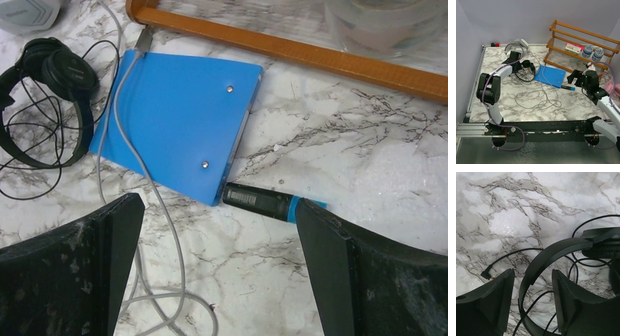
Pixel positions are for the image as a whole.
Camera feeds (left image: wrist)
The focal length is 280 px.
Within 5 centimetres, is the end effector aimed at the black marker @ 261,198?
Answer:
No.
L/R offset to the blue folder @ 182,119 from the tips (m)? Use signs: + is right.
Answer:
-0.045
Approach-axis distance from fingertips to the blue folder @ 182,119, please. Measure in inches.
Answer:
6.9
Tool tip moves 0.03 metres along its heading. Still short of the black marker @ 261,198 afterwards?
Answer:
Yes.
